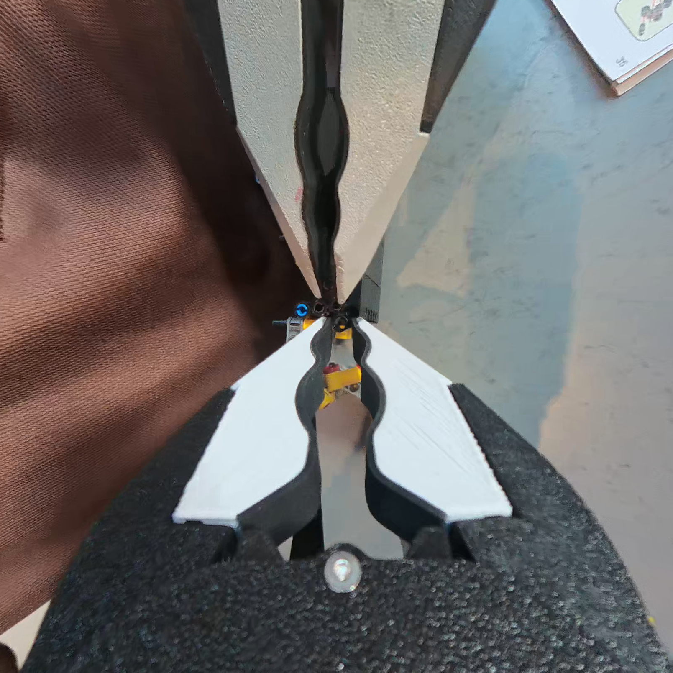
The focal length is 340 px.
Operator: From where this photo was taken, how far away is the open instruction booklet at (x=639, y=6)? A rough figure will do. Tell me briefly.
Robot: The open instruction booklet at (x=639, y=6) appears at a camera distance of 6 inches.
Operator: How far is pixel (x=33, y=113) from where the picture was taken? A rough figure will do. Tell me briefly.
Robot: The range from the camera to pixel (x=33, y=113) is 5 inches.
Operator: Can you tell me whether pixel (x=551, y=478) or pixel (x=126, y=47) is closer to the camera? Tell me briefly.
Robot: Looking at pixel (x=551, y=478) and pixel (x=126, y=47), the camera sits closer to pixel (x=551, y=478).
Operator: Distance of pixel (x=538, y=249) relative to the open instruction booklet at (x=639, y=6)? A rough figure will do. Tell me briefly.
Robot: The real-world distance between the open instruction booklet at (x=639, y=6) and pixel (x=538, y=249) is approximately 4 inches.
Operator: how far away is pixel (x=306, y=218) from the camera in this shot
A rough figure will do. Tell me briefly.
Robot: Pixel (x=306, y=218) sits 5 inches from the camera.
